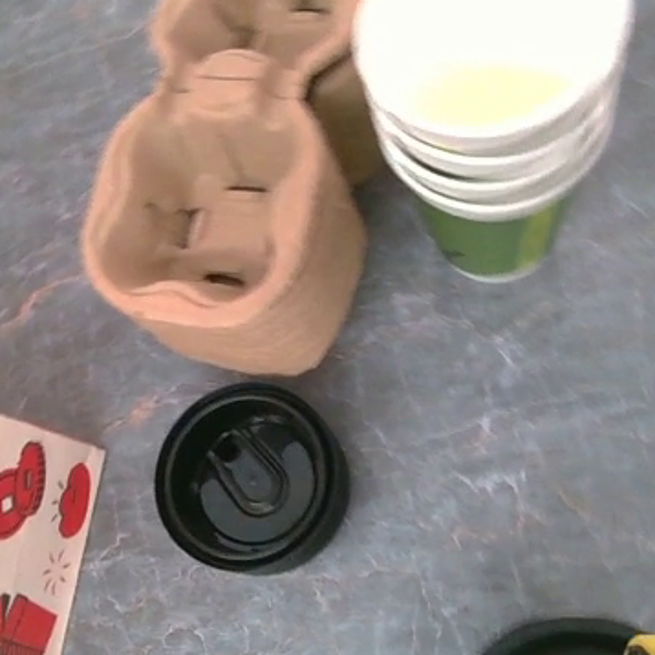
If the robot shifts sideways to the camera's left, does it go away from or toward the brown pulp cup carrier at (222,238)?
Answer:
toward
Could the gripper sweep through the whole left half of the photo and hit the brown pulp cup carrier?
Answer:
yes
